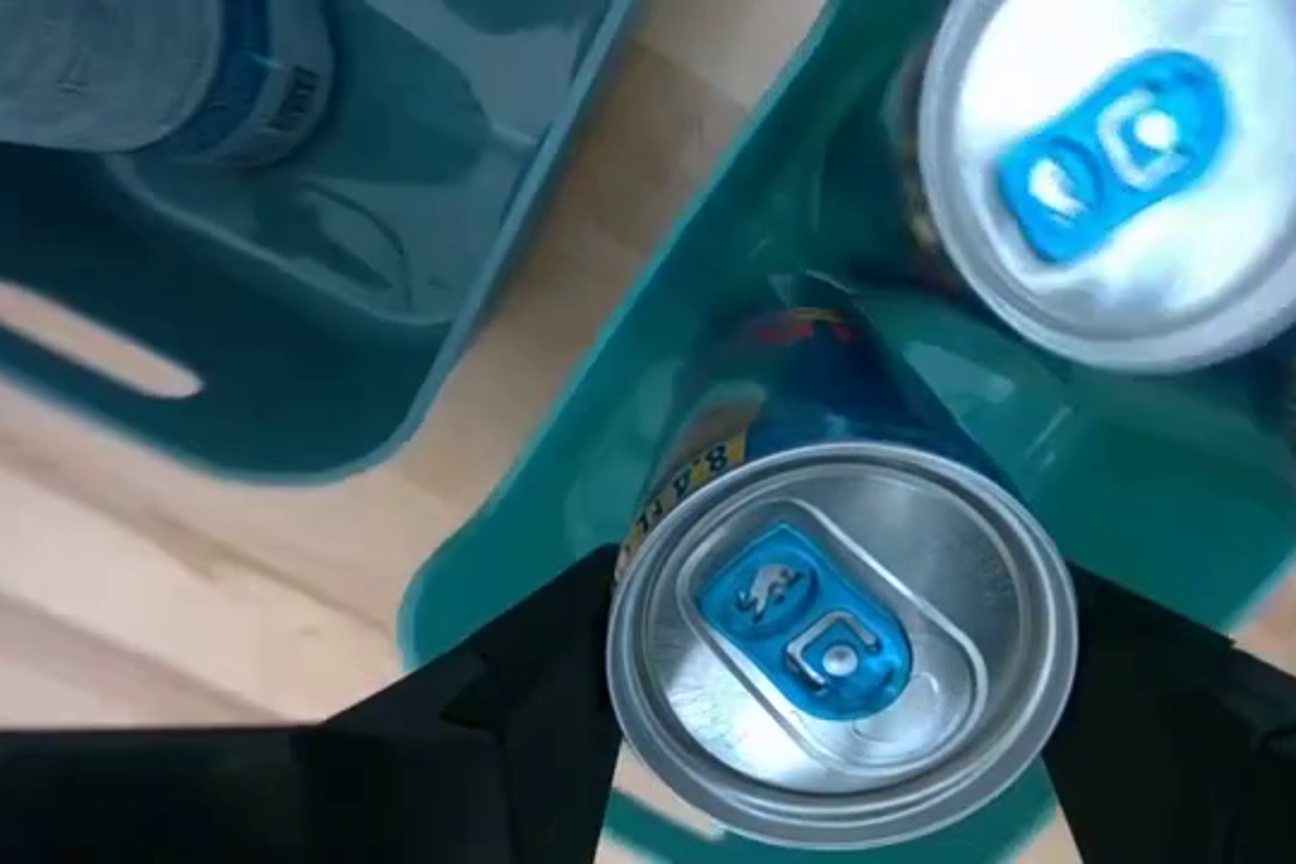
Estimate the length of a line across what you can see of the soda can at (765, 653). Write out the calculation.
Physical size ≈ 4.7 cm
Endpoints: (649, 763), (976, 457)
Size in pixels = √((976 - 649)² + (763 - 457)²) = 448 px
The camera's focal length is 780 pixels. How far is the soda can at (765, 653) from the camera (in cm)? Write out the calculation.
Depth = focal length × physical size / size in pixels = 780 × 4.7 / 448 = 8.2 cm
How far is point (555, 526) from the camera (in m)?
0.223
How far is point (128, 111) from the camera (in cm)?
14.2
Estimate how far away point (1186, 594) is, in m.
0.177
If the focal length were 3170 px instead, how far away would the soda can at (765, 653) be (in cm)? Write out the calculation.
Depth = focal length × physical size / size in pixels = 3170 × 4.7 / 448 = 33.3 cm
